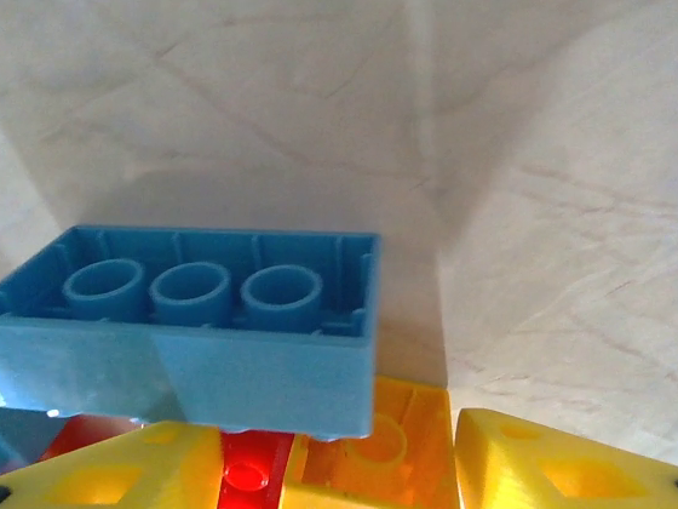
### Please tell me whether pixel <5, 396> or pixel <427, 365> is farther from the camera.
pixel <427, 365>

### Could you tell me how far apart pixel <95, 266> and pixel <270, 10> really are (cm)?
5.1

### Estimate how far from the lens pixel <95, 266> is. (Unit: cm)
8.1

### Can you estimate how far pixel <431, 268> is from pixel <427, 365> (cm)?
2.5

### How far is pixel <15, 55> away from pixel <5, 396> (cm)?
5.8

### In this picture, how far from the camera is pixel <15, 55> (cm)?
8.1

